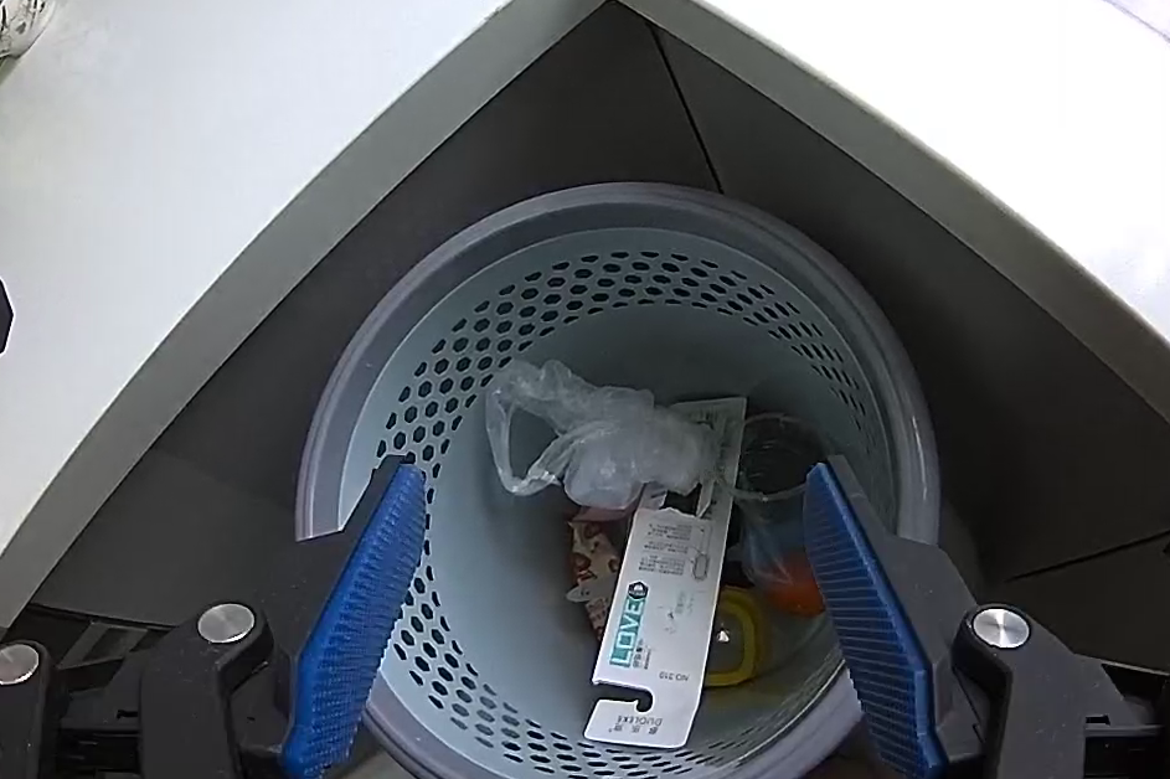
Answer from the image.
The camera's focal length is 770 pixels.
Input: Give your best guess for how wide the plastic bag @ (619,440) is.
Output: ~2.6in
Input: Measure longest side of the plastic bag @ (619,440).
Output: ~5.1in
